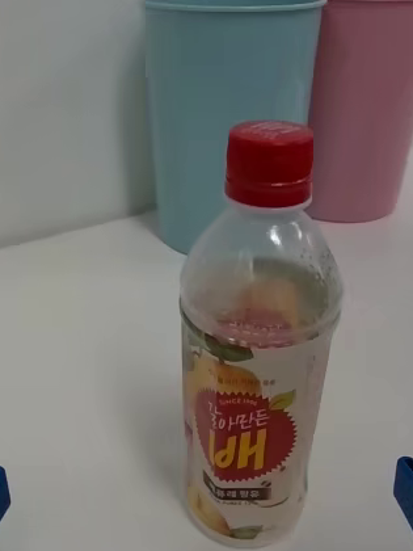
bottle in view = yep
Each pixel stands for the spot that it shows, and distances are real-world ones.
dist pixel x=366, y=209 to pixel x=119, y=62 = 12 inches
